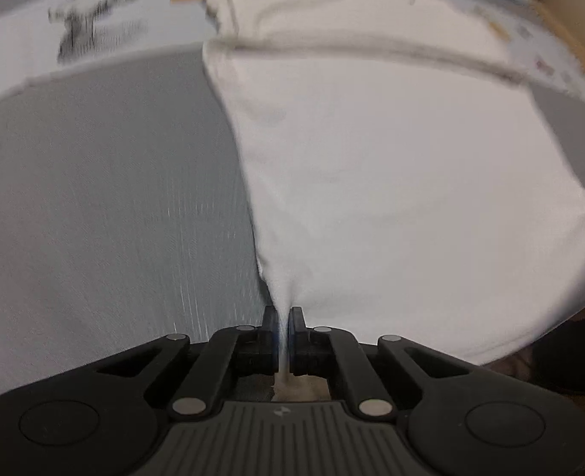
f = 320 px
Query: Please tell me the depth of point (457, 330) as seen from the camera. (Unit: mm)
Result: Estimated at 203 millimeters.
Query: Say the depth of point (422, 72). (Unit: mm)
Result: It's 321 millimeters away.
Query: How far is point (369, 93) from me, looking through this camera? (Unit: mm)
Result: Roughly 286 millimeters.
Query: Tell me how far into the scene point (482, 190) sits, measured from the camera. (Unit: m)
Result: Roughly 0.265 meters from the viewpoint.
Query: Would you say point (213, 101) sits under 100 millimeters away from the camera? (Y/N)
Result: N
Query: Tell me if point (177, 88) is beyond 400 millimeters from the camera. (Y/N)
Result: N
